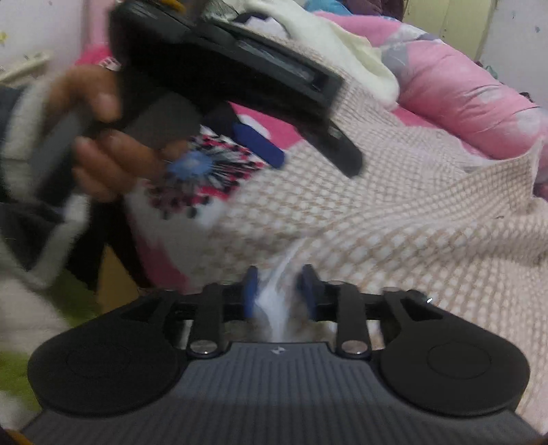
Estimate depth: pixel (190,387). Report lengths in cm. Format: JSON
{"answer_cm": 4.3}
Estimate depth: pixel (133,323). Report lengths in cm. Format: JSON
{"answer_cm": 6.0}
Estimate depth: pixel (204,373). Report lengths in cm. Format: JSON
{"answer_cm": 4.8}
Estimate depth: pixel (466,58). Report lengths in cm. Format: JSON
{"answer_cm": 54.9}
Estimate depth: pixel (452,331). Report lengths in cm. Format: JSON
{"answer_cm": 5.6}
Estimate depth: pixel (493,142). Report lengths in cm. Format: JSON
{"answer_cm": 53.3}
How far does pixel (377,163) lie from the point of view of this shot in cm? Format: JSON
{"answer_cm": 33.2}
